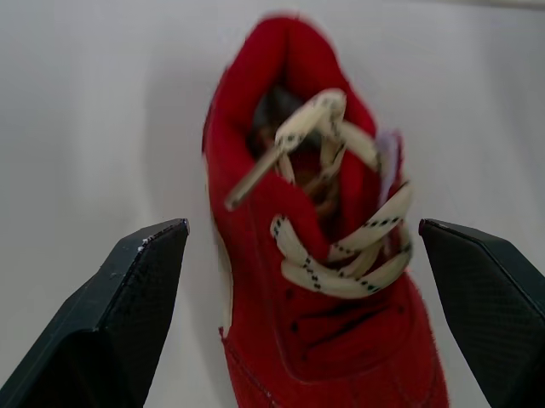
From the camera's viewpoint, the closer of the spot at pixel 336,108 and the spot at pixel 485,274 is the spot at pixel 485,274.
As the crow flies, the spot at pixel 226,344 to the spot at pixel 360,195 is 6.2 cm.
In camera coordinates, the spot at pixel 298,77 has a depth of 11.2 cm.
The spot at pixel 147,61 is farther from the camera than the spot at pixel 360,195 by 4.0 cm.
The estimated depth of the spot at pixel 226,344 from the camera is 10.5 cm.
As the crow flies, the spot at pixel 298,77 to the spot at pixel 336,108 is 2.5 cm.
